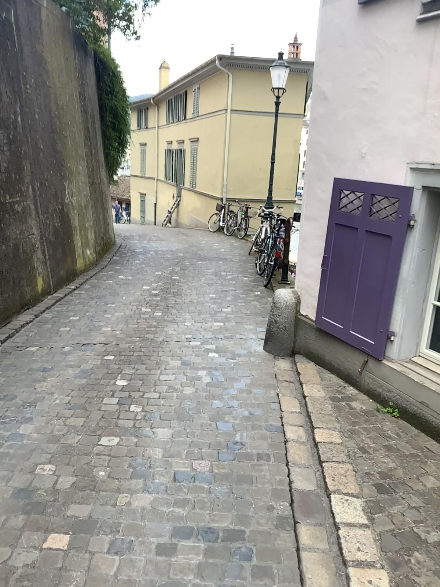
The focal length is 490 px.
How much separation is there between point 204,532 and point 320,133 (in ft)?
9.37

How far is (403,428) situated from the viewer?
301cm

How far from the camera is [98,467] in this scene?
2498 millimetres

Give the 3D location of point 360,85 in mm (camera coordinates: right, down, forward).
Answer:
(949, -1363, 3299)

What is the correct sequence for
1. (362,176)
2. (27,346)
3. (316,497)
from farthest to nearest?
(27,346)
(362,176)
(316,497)

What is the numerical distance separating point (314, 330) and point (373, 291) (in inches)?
29.7

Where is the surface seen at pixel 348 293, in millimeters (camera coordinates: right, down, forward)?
(930, 46, 3521)

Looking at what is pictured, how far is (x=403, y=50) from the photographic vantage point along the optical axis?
9.73 feet

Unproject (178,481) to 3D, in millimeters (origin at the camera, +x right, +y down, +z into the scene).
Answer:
(-199, 960, 2416)

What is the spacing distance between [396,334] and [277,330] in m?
1.26

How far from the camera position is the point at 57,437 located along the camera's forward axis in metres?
2.76

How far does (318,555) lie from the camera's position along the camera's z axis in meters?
1.97

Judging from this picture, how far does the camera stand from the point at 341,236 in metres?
3.53

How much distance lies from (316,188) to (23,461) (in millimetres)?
2748

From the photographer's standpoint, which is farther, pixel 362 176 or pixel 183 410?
pixel 362 176

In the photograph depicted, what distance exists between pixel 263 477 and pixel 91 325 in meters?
2.89

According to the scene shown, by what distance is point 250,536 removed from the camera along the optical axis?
2.07 m

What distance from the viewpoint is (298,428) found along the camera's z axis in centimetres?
299

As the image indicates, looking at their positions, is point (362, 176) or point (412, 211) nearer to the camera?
point (412, 211)

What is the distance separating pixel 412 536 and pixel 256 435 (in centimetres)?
101

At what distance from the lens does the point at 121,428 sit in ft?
9.48

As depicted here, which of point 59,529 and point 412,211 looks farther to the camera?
point 412,211

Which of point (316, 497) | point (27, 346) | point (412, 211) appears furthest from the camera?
point (27, 346)
